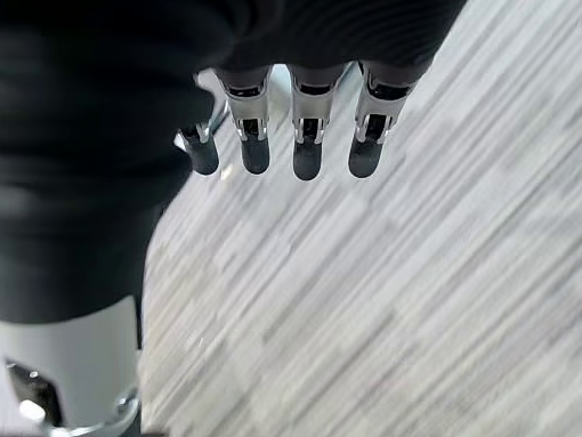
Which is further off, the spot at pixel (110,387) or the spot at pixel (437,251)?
The spot at pixel (437,251)
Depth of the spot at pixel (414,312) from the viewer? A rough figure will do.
~63 centimetres
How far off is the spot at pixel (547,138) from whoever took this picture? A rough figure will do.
~61 centimetres
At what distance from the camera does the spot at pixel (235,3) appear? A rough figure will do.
~6 centimetres
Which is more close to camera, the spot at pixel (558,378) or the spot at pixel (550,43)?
The spot at pixel (558,378)
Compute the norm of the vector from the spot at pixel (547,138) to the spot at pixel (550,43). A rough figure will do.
~19 centimetres
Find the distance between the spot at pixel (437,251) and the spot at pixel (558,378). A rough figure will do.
~25 centimetres
